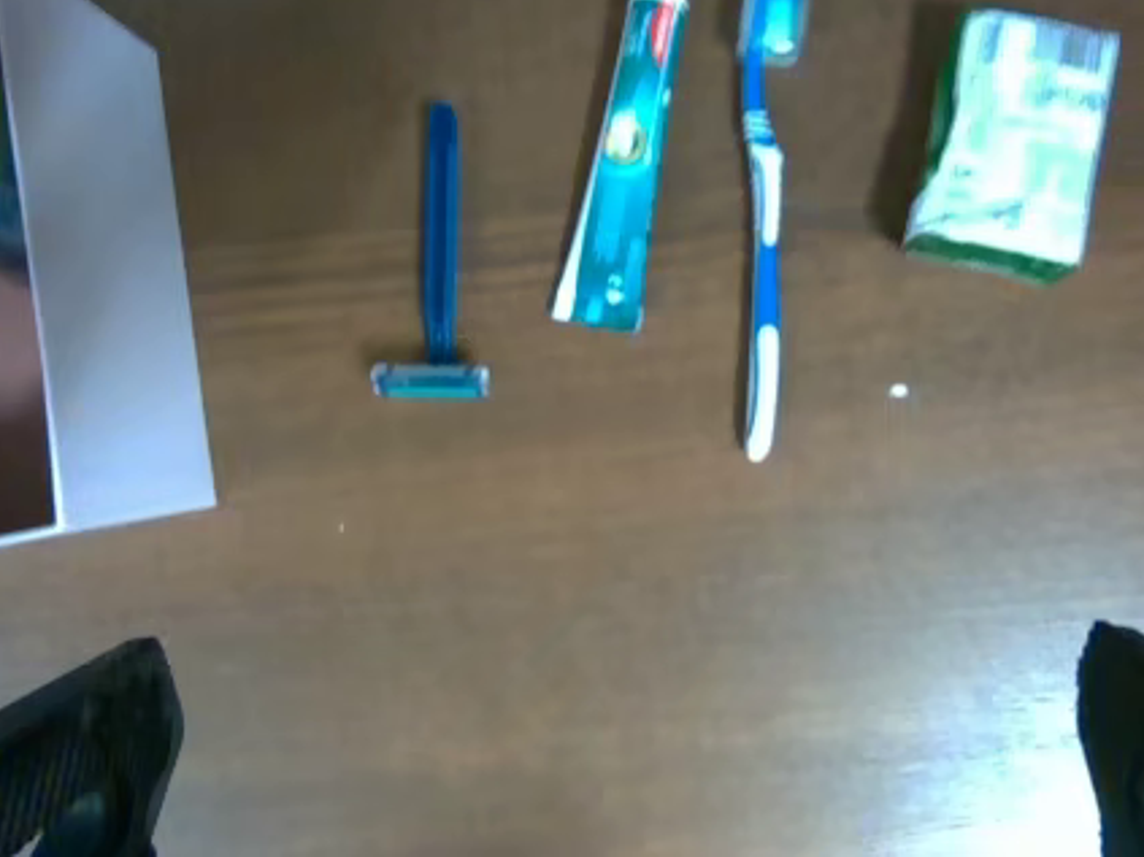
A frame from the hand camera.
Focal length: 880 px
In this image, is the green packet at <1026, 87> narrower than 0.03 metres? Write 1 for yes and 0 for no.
0
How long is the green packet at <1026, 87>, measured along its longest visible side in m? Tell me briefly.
Roughly 0.09 metres at its longest.
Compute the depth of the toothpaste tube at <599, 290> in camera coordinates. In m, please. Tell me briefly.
Looks like 0.33 metres.
